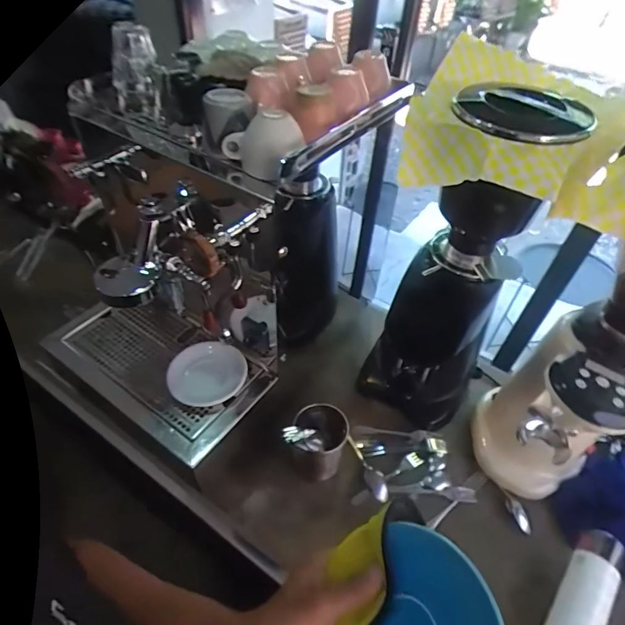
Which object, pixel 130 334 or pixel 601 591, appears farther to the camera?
pixel 130 334

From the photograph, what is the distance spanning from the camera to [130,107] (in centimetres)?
65.4

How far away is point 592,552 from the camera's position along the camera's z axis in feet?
2.218

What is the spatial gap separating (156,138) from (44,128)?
3.440 feet

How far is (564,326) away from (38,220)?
1.458 metres

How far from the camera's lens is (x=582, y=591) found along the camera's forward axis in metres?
0.630

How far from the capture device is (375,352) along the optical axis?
0.943 meters

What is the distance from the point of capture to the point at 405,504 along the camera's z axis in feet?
1.180

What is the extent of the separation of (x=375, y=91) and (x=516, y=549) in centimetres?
82.1

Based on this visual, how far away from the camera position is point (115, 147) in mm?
676

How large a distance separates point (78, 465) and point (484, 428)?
118.1 cm

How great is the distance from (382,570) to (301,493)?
16.58 inches

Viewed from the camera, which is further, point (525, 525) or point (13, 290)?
point (13, 290)

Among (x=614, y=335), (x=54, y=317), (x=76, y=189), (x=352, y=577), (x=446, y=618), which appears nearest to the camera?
(x=446, y=618)

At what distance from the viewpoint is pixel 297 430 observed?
69.9cm

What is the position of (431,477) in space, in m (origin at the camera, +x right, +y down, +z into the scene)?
(0.226, 0.312, 0.790)

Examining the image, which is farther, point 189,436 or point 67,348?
point 67,348

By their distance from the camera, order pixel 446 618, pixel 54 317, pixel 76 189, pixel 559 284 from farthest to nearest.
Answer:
pixel 559 284
pixel 76 189
pixel 54 317
pixel 446 618

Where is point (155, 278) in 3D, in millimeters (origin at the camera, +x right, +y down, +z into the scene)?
(-244, -53, 647)

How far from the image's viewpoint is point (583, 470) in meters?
0.766

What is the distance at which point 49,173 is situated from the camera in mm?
1184

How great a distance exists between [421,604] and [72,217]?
4.221ft

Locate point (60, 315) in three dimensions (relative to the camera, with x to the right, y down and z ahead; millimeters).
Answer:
(-627, 8, 1037)
